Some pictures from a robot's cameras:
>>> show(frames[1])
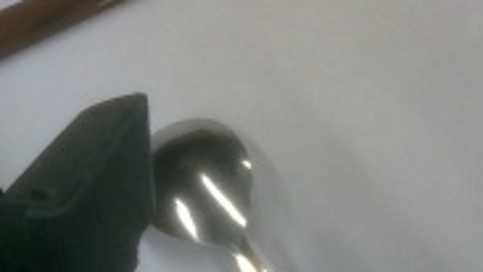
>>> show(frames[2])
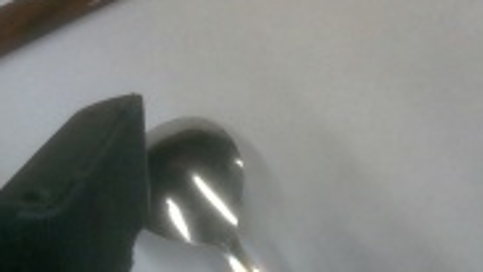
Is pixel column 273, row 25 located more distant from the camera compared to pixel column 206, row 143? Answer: yes
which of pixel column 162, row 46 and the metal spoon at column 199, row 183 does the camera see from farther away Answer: pixel column 162, row 46
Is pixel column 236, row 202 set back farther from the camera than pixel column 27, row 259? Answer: yes
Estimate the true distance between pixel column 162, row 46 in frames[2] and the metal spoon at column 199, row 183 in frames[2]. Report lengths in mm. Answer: roughly 61 mm
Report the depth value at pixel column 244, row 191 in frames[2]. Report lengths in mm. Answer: roughly 175 mm
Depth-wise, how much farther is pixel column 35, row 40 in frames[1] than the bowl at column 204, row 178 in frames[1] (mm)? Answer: roughly 44 mm
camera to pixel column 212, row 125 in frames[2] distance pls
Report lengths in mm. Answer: roughly 182 mm
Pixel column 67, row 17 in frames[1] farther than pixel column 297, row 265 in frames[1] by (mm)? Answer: roughly 44 mm
